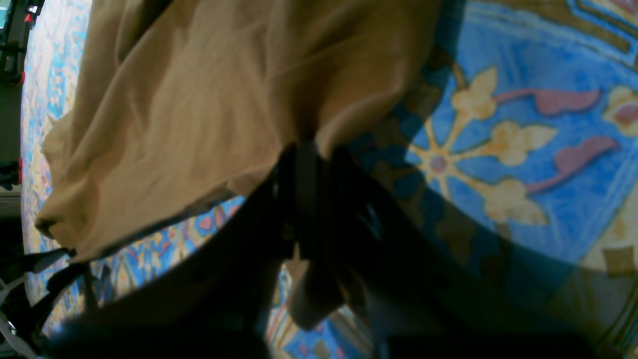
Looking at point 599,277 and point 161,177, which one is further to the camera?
point 161,177

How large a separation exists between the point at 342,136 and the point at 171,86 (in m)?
0.139

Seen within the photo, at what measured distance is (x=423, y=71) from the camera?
0.093 meters

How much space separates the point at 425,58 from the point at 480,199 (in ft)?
0.172

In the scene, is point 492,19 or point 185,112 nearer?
point 492,19

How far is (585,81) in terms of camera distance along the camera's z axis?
0.255ft

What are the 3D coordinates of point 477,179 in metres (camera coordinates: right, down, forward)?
(0.056, 0.000, 0.096)

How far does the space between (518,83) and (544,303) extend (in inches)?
2.80

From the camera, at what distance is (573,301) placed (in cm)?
8.2

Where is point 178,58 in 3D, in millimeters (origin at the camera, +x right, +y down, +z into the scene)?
(-88, -77, 171)

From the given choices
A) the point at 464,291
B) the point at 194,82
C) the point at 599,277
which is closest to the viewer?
the point at 464,291

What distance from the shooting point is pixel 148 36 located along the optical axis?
17.7 centimetres

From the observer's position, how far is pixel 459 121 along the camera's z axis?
0.098 metres

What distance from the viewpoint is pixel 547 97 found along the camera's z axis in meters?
0.083

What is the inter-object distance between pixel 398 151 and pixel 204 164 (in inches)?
4.27

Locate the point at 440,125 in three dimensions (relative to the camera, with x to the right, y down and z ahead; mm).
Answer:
(45, -20, 102)

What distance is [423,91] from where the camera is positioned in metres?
0.097

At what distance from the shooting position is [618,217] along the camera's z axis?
0.246ft

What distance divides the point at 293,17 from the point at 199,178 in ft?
0.339

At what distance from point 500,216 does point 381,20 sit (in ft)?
0.252

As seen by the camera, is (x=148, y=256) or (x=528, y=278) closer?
(x=528, y=278)

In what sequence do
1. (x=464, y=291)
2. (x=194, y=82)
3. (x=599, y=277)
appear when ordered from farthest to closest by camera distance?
(x=194, y=82), (x=599, y=277), (x=464, y=291)

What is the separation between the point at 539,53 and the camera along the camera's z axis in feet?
0.275
